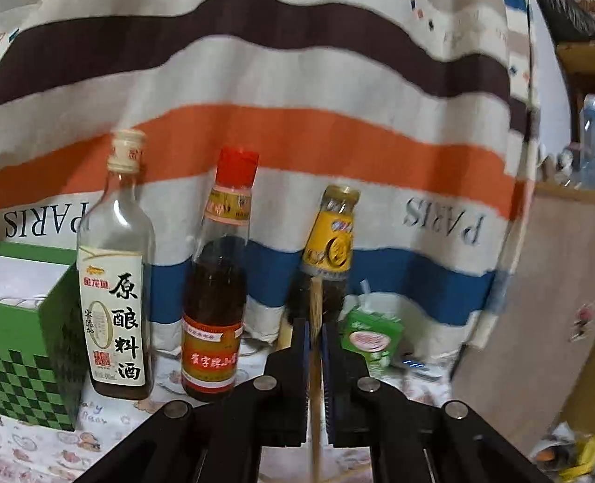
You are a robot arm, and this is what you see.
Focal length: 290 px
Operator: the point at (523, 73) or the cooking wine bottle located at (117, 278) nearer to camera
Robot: The cooking wine bottle located at (117, 278)
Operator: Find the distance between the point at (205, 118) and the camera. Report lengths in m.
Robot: 0.224 m
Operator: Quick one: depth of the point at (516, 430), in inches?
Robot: 10.1 in
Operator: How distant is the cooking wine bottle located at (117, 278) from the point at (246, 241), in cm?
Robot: 12.1 cm
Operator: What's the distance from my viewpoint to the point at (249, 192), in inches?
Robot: 9.7 in
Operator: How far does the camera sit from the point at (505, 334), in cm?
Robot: 32.5 cm
